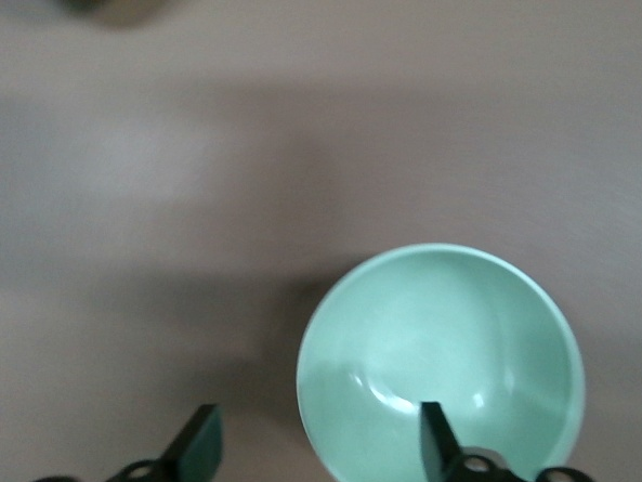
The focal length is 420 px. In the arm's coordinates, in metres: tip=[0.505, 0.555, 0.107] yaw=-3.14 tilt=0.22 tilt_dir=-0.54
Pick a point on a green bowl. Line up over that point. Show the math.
Green bowl: at (444, 324)
Going straight down, the gripper lands at: (352, 369)
Error right in the image ~ 0.050 m
Error up in the image ~ 0.024 m
Image right, in the arm's axes = (cos(yaw), sin(yaw)) = (cos(-3.14), sin(-3.14)) = (-1.000, -0.002)
Image up, in the arm's axes = (-sin(yaw), cos(yaw)) = (0.002, -1.000)
Move = error right * image right + error up * image up = 0.050 * (-1.000, -0.002) + 0.024 * (0.002, -1.000) = (-0.050, -0.024) m
Goal = tip + move = (0.505, 0.555) + (-0.050, -0.024) = (0.455, 0.531) m
Distance to move = sqrt((-0.050)**2 + (-0.024)**2) = 0.055 m
Lined up before the move (within 0.02 m)? 0.055 >= 0.02, so no
